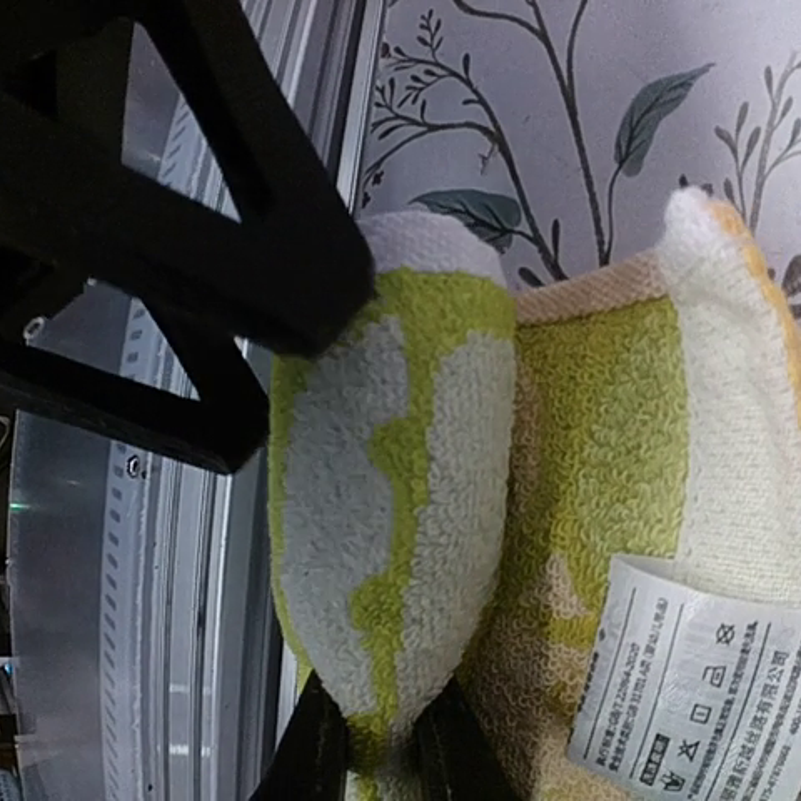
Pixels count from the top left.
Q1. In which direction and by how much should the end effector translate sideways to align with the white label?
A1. Around 4.4 centimeters right.

